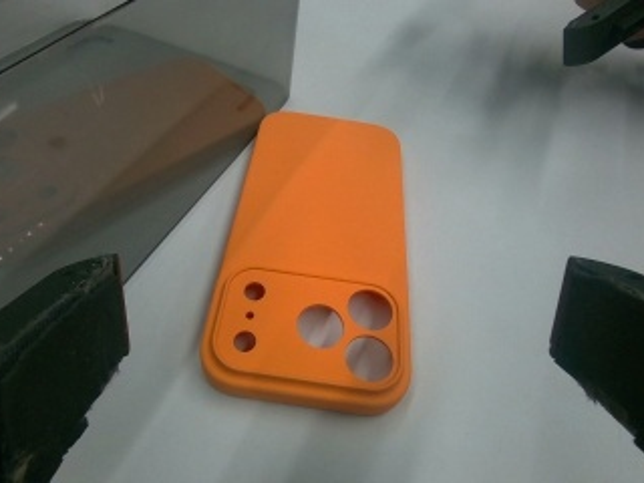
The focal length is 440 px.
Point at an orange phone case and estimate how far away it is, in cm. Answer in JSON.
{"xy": [276, 347], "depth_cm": 15.2}
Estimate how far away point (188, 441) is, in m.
0.144
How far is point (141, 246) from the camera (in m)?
0.187
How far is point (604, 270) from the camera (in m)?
0.076
